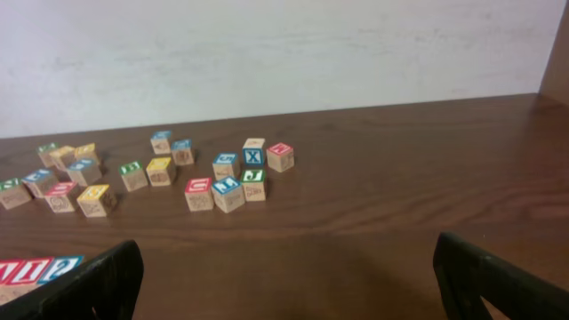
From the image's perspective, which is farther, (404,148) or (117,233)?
(404,148)

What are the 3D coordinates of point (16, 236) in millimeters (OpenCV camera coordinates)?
(-333, 98, 358)

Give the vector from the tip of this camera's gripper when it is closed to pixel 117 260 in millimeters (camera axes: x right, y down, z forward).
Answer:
(-46, -6, -13)

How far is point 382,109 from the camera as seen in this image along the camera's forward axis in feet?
1.976

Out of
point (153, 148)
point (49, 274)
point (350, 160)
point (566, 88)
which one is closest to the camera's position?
point (49, 274)

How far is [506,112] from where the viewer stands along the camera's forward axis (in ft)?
1.796

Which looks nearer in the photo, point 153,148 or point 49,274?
point 49,274

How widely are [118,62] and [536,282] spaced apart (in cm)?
65.4

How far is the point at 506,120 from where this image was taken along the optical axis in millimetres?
519

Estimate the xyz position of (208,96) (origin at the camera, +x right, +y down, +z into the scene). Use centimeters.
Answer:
(-15.2, -12.9, 59.8)

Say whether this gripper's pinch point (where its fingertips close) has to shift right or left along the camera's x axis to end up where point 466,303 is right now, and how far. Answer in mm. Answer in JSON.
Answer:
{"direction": "right", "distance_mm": 53}

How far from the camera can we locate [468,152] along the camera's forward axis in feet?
1.442

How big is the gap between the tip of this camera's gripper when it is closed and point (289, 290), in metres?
0.193

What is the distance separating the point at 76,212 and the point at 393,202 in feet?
1.370

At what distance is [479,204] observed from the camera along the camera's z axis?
33.9 centimetres

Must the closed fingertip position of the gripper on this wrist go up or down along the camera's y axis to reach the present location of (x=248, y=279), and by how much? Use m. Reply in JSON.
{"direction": "down", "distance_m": 0.083}

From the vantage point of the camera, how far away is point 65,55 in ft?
1.786

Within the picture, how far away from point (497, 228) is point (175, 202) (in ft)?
1.265

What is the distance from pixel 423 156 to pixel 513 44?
1.188 ft

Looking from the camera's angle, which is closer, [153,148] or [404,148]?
[404,148]

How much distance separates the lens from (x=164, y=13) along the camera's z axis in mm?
517

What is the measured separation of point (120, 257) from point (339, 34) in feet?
1.827

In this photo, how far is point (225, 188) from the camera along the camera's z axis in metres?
0.359

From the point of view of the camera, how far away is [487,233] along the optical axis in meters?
0.302

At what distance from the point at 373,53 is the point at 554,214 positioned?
38.7 centimetres

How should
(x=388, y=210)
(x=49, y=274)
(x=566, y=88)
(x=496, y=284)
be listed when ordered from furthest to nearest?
(x=566, y=88) → (x=388, y=210) → (x=49, y=274) → (x=496, y=284)

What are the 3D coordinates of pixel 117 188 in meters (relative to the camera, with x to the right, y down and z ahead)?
(-0.245, 0.045, 0.429)
